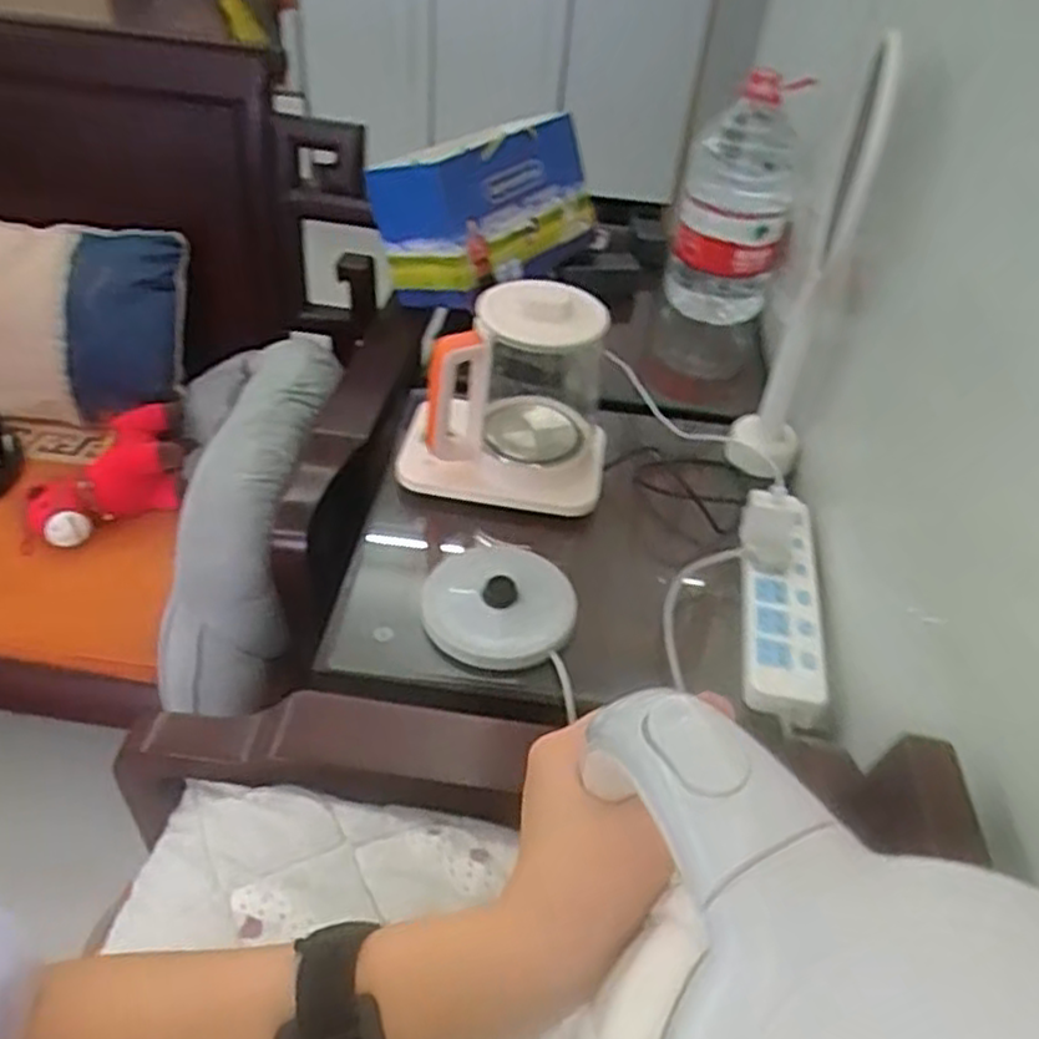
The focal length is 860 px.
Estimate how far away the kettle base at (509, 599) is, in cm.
86.9
